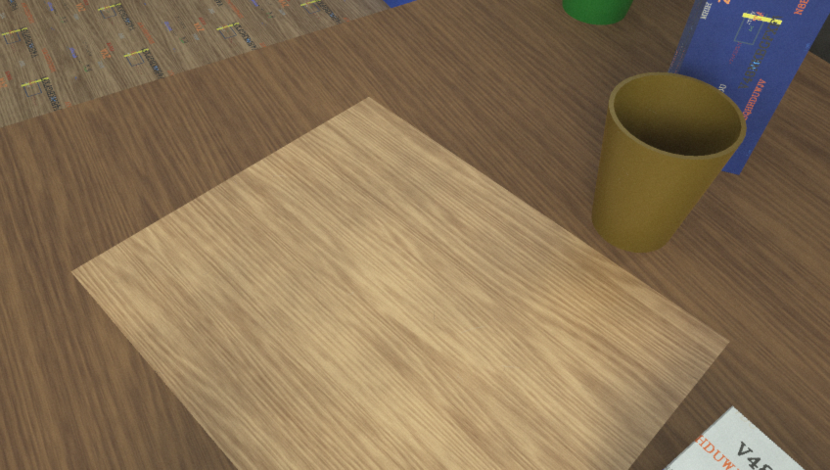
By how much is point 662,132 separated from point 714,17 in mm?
78

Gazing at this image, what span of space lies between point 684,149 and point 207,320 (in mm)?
328

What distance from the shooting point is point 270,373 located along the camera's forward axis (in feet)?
1.280

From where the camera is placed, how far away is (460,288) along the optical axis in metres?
0.433

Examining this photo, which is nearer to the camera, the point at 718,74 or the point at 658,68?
the point at 718,74

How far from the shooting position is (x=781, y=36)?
16.67 inches

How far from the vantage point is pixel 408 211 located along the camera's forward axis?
475 millimetres

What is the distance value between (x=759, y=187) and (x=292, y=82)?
1.241 feet

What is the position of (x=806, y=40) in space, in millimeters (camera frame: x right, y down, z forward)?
(245, -122, 420)

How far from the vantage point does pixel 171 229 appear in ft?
1.503

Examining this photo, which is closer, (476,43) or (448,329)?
(448,329)

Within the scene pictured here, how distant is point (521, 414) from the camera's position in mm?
378

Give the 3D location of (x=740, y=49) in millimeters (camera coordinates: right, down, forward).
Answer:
(213, -121, 438)

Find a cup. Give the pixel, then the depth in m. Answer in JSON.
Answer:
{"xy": [652, 176], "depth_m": 0.393}

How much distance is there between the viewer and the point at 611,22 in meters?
0.635

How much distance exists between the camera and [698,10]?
455mm

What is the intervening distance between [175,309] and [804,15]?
0.426 metres

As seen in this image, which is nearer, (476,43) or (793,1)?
(793,1)
